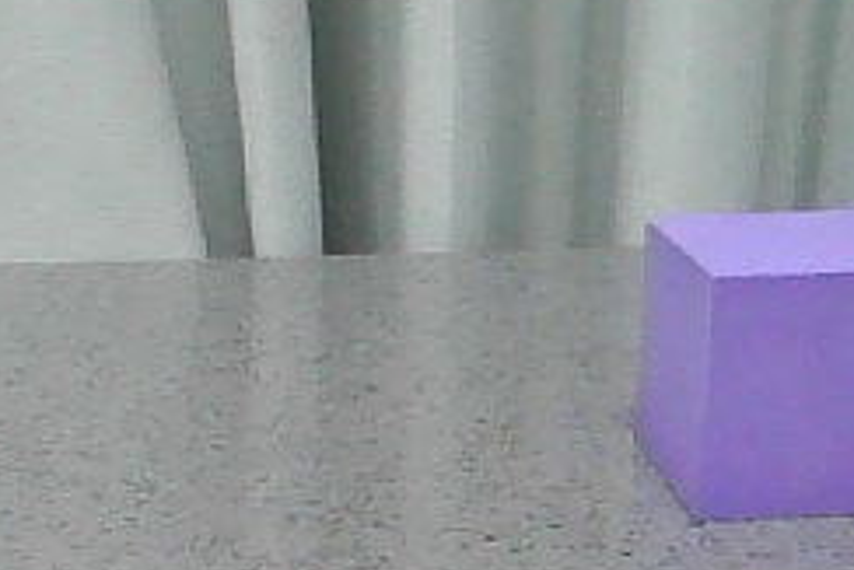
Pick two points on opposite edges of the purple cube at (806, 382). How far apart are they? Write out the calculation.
Real size ≈ 7.4 cm
Edge pixels: (806, 215), (806, 512)
Size in pixels = 512 - 215 = 297 px
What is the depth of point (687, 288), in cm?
40.1
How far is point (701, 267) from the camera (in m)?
0.389
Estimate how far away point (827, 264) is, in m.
0.386
